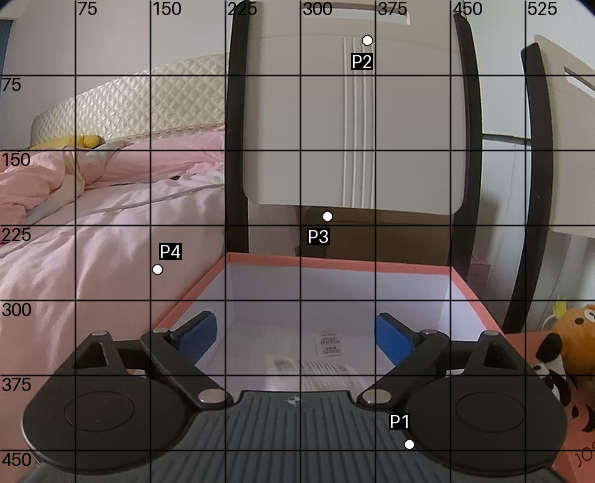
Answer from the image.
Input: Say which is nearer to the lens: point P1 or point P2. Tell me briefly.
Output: Point P1, it seems.
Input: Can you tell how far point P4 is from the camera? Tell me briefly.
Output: About 0.243 m from the camera.
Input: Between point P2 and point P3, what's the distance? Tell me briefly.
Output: Estimated: 0.546 m.
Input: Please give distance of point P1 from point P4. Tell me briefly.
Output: Around 0.254 m, point to point.
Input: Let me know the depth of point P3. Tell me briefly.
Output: Roughly 0.793 m from the viewpoint.
